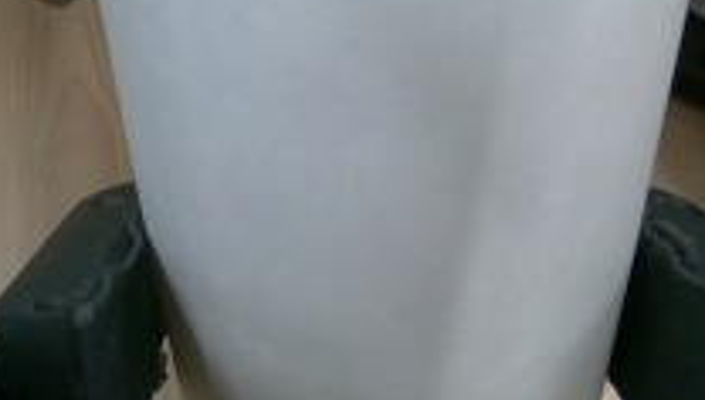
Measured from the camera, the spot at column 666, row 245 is 8.3 centimetres away.
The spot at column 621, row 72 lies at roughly 6.4 centimetres from the camera.
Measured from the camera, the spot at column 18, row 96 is 22.2 centimetres away.
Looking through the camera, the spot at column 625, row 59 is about 6.4 centimetres away.
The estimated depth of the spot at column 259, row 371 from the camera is 7.7 centimetres.
